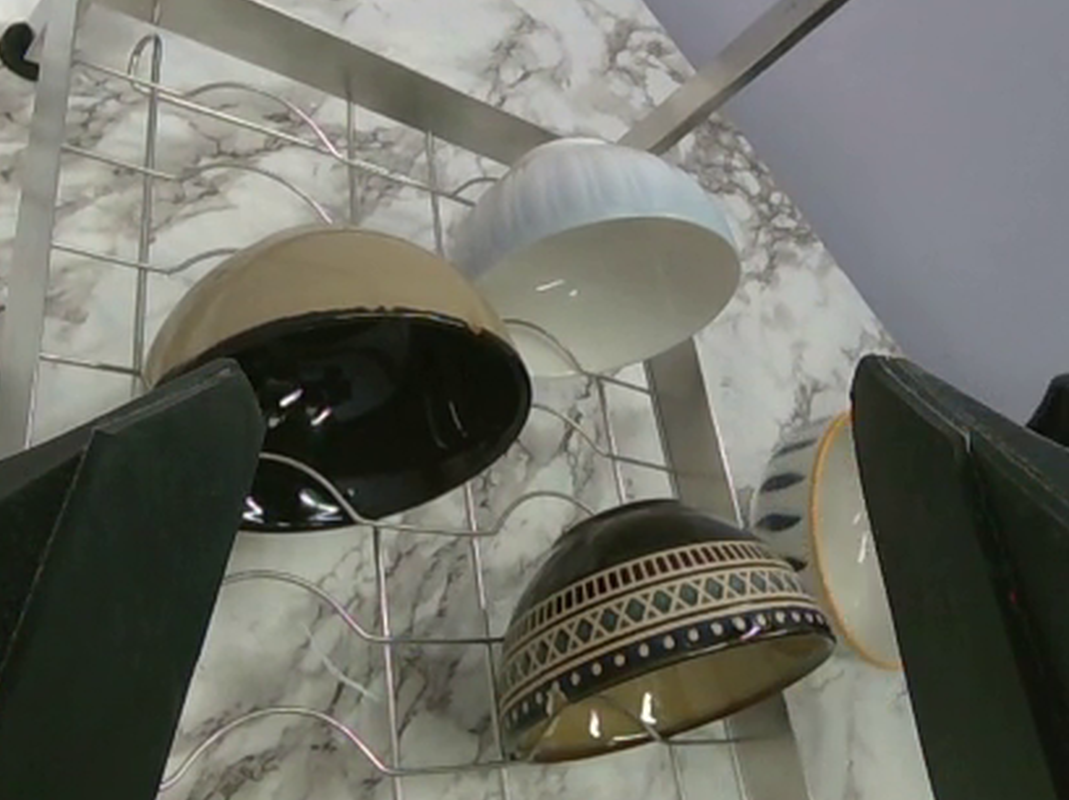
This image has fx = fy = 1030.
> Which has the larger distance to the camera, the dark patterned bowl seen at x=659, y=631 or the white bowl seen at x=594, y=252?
the white bowl
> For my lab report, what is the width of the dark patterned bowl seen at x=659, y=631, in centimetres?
around 9.8 cm
